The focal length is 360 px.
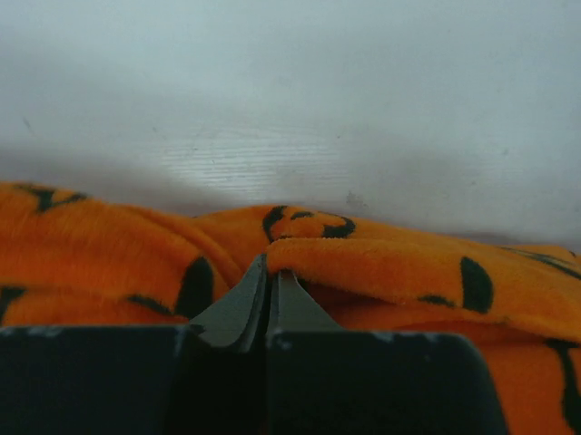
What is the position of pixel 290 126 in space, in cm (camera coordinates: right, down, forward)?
(0.2, -8.4, 31.4)

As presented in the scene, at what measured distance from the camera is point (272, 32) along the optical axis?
1.005ft

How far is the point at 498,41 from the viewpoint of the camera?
305mm

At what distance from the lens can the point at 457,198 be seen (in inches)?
12.60

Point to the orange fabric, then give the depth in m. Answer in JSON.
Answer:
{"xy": [399, 267], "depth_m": 0.161}

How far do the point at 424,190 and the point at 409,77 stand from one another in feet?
0.33

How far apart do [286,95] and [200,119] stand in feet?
0.26

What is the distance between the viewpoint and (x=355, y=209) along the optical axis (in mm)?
322

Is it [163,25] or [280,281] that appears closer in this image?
[280,281]

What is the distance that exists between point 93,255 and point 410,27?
0.30 m

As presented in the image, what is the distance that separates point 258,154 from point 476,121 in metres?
0.20

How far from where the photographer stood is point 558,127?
313mm

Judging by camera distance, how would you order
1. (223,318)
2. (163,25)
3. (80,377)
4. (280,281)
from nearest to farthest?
(80,377) < (223,318) < (280,281) < (163,25)

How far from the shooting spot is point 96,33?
1.013 ft

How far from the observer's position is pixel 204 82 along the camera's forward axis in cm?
31.2

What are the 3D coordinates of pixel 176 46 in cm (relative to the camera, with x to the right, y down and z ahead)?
(-9.8, -15.3, 30.9)

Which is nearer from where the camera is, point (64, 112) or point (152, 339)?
point (152, 339)

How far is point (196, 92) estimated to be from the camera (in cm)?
31.3
